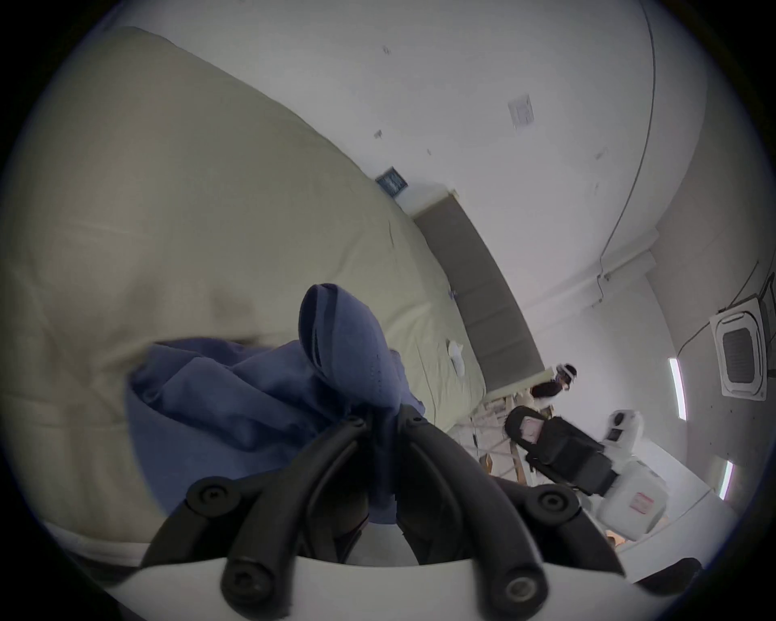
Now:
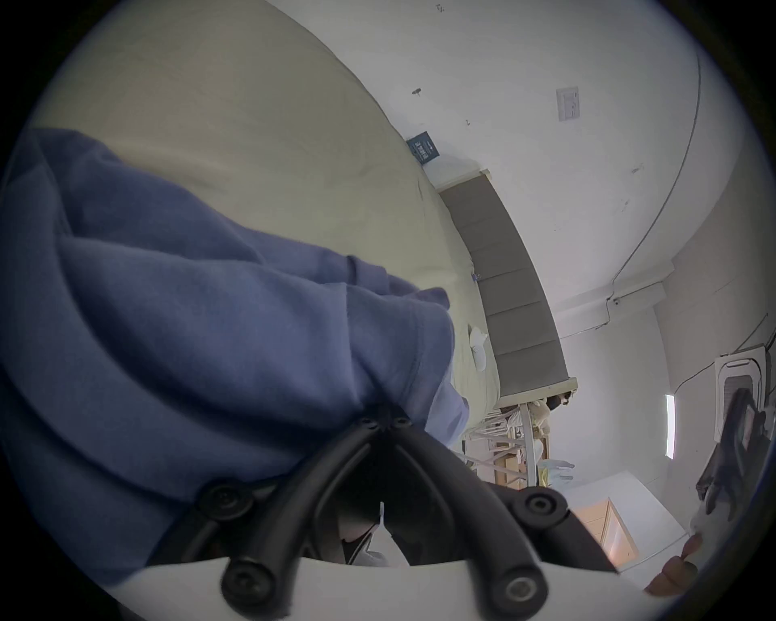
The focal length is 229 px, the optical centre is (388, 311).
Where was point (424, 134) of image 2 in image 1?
[392, 169]
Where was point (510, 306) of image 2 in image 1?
[485, 314]
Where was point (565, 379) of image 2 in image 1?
[541, 370]
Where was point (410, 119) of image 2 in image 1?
[376, 159]
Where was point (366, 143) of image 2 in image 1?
[340, 226]
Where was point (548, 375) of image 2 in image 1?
[525, 369]
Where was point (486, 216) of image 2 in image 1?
[456, 235]
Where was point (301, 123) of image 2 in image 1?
[296, 251]
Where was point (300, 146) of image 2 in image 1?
[302, 274]
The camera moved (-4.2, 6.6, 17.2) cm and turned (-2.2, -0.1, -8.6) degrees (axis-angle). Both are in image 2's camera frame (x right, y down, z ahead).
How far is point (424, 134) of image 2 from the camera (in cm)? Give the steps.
Same point in image 1: (392, 169)
Lens distortion: too large to triangulate
Estimated depth ≈ 91.2 cm
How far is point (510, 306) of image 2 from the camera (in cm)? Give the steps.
Same point in image 1: (485, 314)
Lens distortion: too large to triangulate
Estimated depth ≈ 84.4 cm
